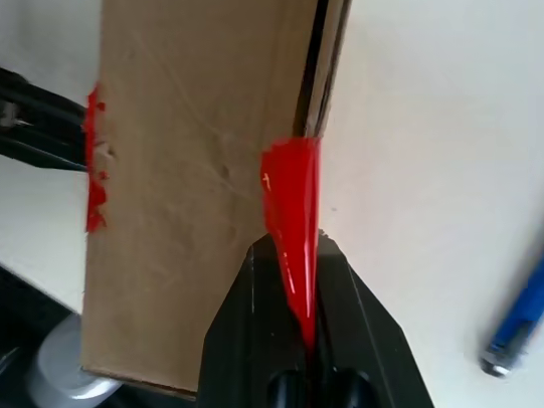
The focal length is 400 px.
### How far apart, point to point, are the surface at (x=239, y=184) and the blue cutter at (x=542, y=283)? Reply in plain English.
Straight-line distance, the surface at (x=239, y=184) to the blue cutter at (x=542, y=283): 153 millimetres.

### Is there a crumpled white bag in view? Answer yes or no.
No.

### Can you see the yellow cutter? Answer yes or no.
No.

